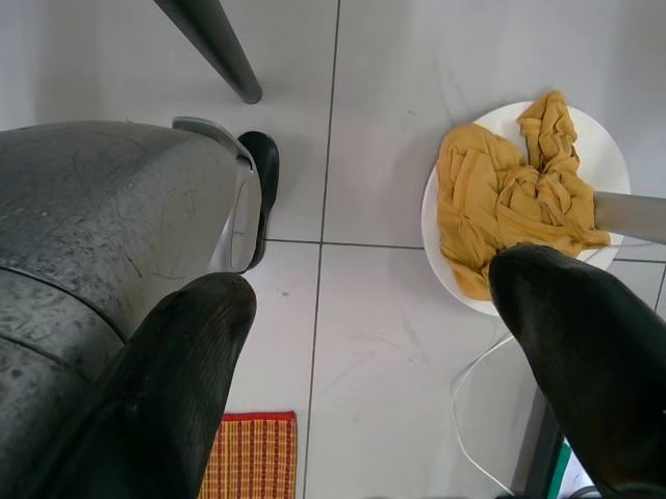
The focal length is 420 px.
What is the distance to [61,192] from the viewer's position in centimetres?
9.4

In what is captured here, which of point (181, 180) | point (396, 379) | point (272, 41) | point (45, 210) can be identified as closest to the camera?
point (45, 210)

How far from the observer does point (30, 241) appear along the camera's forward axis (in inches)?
3.13

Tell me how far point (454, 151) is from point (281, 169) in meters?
0.237

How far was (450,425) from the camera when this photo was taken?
2.401 ft

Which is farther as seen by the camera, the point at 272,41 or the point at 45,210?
the point at 272,41

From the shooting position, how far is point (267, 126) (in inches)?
22.78

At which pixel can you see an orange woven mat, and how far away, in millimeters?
(250, 453), 708 millimeters

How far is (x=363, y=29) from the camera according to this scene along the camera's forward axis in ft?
1.869

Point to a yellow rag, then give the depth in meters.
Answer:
[511, 192], 0.511 meters

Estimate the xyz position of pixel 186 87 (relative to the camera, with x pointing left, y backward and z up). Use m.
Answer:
(0.193, -0.554, 0.207)

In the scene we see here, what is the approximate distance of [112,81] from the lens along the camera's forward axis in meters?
0.546

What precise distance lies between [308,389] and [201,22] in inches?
22.24

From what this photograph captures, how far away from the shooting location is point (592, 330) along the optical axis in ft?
0.226

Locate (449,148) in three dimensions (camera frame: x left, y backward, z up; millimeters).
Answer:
(-153, -551, 126)

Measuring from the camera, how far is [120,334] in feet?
0.294

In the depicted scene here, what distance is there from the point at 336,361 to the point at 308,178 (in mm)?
296

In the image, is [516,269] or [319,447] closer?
[516,269]

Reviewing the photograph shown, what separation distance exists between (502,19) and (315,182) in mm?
345
